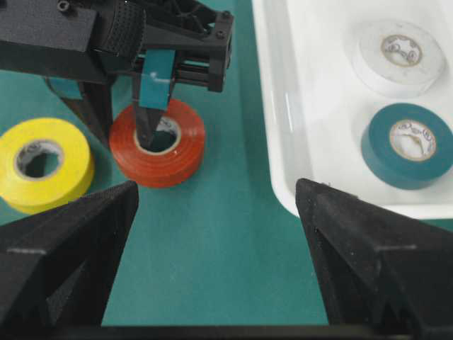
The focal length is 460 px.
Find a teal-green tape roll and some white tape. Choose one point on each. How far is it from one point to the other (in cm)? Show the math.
Teal-green tape roll: at (406, 141), depth ≈ 36.9 cm
White tape: at (398, 61), depth ≈ 40.5 cm
Gap across the image ≈ 7.3 cm
Depth gap = 40.5 - 36.9 = 3.6 cm
Straight-line distance = √(gap across the image² + depth gap²) = √(7.3² + 3.6²) = 8.1 cm
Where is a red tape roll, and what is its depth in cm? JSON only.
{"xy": [164, 169], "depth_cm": 32.7}
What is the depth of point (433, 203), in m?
0.354
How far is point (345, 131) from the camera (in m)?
0.380
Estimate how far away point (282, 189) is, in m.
0.312
